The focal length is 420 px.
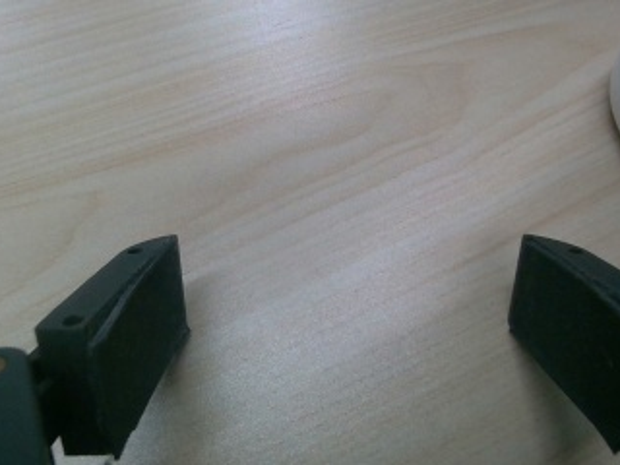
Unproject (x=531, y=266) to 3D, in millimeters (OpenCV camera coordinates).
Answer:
(47, 7, 89)

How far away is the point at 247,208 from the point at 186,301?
0.03 metres

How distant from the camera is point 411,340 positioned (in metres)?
0.11

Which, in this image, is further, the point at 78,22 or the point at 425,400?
the point at 78,22

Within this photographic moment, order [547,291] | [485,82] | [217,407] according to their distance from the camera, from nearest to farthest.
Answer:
[547,291], [217,407], [485,82]

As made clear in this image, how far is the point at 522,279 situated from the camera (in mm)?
92

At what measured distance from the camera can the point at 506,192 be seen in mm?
134

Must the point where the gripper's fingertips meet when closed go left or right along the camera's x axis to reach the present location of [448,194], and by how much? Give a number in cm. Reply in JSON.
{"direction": "right", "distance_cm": 3.5}

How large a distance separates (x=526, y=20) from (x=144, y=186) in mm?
158

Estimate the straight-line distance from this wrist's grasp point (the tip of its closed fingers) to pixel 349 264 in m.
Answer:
0.01

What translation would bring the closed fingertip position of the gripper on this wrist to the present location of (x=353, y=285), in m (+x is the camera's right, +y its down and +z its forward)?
(0.004, 0.008, 0.008)

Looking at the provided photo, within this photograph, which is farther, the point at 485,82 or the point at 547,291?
the point at 485,82

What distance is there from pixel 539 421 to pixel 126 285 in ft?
0.34

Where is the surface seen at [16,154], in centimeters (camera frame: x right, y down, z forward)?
(-9.9, -2.6, 14.0)

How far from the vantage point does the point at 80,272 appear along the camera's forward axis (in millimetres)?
123

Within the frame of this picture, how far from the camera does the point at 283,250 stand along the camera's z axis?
0.12 metres

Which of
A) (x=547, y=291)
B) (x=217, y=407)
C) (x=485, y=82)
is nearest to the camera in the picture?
(x=547, y=291)

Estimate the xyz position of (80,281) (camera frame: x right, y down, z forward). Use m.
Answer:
(-0.067, 0.014, 0.121)

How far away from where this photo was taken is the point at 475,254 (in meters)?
0.12

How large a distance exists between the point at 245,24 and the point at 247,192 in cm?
7.5

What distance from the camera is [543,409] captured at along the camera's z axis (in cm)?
10.7

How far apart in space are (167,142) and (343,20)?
0.08 m

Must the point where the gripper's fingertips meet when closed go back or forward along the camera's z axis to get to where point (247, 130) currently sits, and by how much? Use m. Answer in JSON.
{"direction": "forward", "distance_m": 0.031}

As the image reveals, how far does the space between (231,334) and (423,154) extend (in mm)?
82

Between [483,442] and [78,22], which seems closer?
[483,442]

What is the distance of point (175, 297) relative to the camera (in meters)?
0.09

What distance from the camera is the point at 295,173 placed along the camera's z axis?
13.6 centimetres
